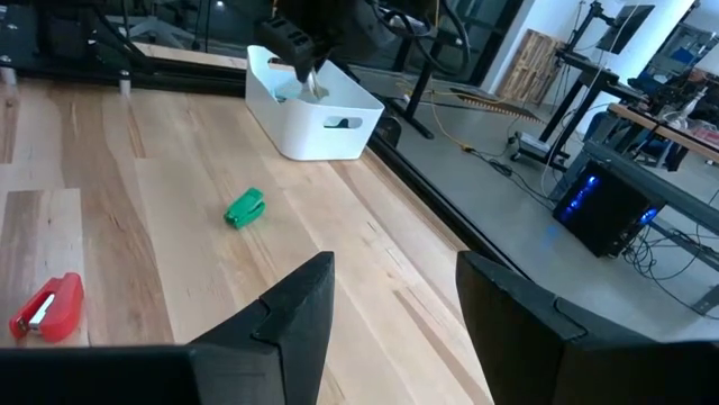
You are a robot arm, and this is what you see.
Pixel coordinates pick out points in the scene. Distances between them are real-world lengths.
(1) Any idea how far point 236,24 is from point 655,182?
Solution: ~3.4 m
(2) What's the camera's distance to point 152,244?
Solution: ~0.3 m
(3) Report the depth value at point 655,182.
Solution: ~2.3 m
